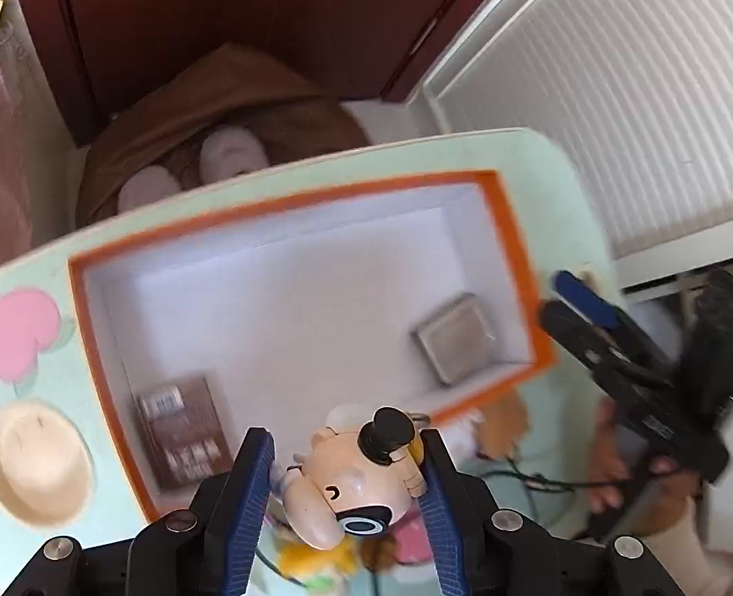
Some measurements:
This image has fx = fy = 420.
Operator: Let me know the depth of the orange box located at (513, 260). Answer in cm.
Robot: 26.6
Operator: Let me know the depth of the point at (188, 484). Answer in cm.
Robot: 20.1
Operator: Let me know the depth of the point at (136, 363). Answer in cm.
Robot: 21.7
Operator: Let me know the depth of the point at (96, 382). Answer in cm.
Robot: 15.6
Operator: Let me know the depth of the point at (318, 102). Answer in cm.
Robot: 70.7
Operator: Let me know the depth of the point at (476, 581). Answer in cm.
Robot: 6.6
